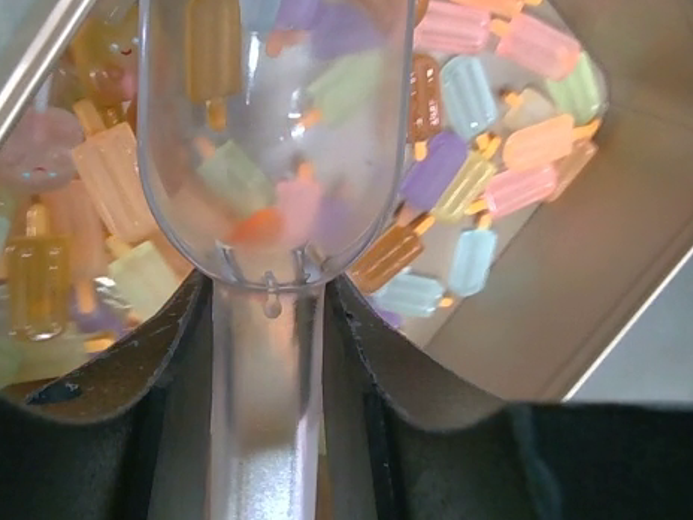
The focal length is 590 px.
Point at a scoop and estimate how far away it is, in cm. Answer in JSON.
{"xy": [284, 144], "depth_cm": 14.9}
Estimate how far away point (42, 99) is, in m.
0.147
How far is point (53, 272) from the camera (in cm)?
16.5
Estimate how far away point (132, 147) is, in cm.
15.4
